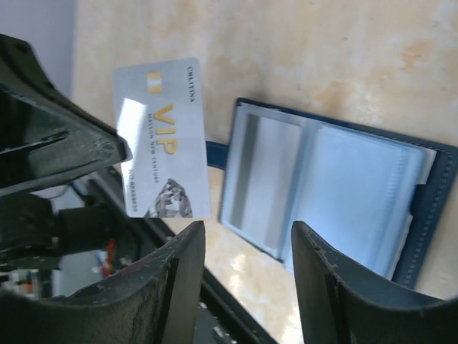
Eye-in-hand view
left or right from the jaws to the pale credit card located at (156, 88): Left.
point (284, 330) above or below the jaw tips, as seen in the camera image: Below.
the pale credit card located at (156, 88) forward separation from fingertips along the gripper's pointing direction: 2.8 in.
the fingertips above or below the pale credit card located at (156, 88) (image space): Below.
